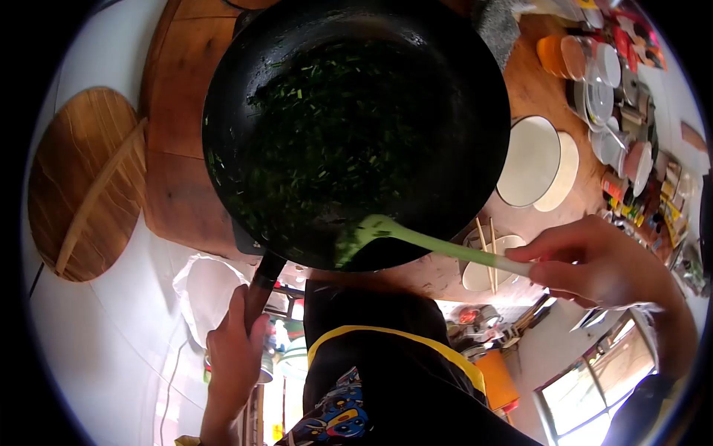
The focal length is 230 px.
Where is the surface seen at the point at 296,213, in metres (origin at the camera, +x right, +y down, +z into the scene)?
(-0.096, -0.019, 0.287)

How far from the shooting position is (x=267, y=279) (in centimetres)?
23.4

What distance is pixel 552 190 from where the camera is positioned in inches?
16.33

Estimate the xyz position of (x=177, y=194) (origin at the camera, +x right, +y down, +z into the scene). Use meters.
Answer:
(-0.363, -0.062, 0.314)

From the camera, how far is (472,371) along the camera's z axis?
1.016 ft

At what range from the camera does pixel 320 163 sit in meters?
0.266

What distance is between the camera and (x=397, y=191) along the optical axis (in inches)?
12.30

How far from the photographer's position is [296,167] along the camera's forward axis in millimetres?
250

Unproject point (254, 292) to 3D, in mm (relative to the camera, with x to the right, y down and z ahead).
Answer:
(-132, 75, 231)

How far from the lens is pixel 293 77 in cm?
20.6

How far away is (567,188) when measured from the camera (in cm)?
41.1

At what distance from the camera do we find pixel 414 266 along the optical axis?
0.473 metres

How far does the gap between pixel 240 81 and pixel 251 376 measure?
1.105ft

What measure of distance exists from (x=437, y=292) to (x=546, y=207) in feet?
1.161
